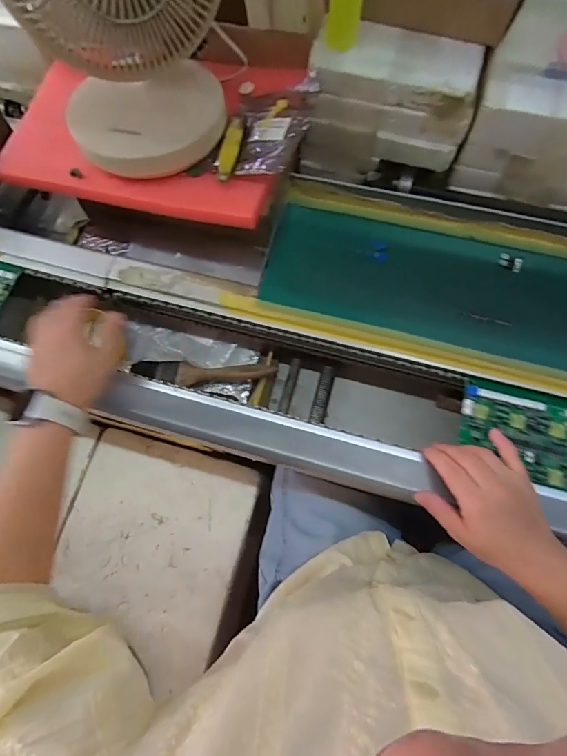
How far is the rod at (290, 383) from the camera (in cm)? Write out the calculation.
Endpoints: (297, 358), (282, 414)
Actual span: about 7.7 cm
Span in pixels = sqrt((297 - 282)^2 + (414 - 358)^2) = 58 px
Focal length: about 390 px
Depth = focal length * actual span / span in pixels = 390 * 7.7 / 58 = 51.8 cm
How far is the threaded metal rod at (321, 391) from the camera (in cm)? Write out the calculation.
Endpoints: (328, 366), (315, 424)
Actual span: about 7.8 cm
Span in pixels = sqrt((328 - 315)^2 + (424 - 366)^2) = 59 px
Depth = focal length * actual span / span in pixels = 390 * 7.8 / 59 = 51.6 cm
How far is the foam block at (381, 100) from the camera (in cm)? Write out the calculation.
Endpoints: (309, 70), (481, 70)
Actual span: about 25.0 cm
Span in pixels = 481 - 309 = 172 px
Depth = focal length * actual span / span in pixels = 390 * 25.0 / 172 = 56.7 cm
